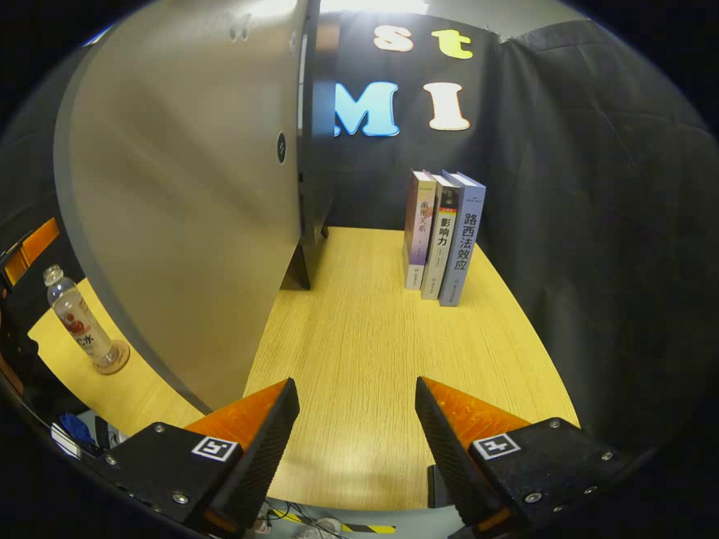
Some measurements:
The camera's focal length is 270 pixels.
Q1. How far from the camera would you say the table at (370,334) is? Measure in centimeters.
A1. 40.3

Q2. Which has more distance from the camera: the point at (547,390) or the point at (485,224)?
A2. point at (485,224)

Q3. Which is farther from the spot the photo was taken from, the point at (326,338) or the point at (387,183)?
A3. point at (387,183)

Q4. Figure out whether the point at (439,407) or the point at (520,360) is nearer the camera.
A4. point at (439,407)

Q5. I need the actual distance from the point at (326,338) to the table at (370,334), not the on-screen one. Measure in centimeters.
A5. 7.1

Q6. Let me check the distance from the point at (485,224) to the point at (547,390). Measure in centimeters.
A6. 76.6

